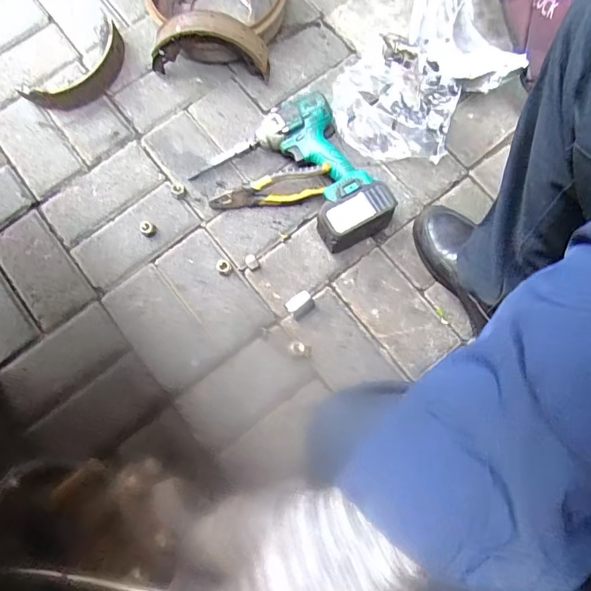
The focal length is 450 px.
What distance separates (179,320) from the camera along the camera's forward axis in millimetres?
689

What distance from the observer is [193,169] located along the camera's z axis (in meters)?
0.760

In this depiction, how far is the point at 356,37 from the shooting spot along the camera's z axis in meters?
0.832

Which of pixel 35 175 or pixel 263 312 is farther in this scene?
pixel 35 175

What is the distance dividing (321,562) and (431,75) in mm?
747

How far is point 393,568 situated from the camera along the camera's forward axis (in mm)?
194

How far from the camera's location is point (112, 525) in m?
0.300

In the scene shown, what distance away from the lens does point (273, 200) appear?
732mm

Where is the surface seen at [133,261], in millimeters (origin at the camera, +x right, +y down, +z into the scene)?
(-261, -55, 732)

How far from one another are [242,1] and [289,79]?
0.198 meters

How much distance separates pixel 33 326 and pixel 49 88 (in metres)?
0.411

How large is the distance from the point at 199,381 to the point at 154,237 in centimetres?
24.5

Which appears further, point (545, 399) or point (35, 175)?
point (35, 175)

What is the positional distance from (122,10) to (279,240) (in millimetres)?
551

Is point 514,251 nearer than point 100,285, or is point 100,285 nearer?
point 514,251

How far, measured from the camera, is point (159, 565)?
27.7cm

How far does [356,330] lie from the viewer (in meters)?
0.699

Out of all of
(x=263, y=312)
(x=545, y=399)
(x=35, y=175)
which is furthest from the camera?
(x=35, y=175)

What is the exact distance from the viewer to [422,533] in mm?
194

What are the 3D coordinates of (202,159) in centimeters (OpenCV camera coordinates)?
(-15.7, -23.1, 76.9)

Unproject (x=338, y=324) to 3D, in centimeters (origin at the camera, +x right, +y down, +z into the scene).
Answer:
(6.6, 4.5, 70.1)

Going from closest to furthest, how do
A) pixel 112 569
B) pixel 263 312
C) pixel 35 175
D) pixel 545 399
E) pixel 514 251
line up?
pixel 545 399 → pixel 112 569 → pixel 514 251 → pixel 263 312 → pixel 35 175

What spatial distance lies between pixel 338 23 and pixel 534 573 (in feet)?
2.984
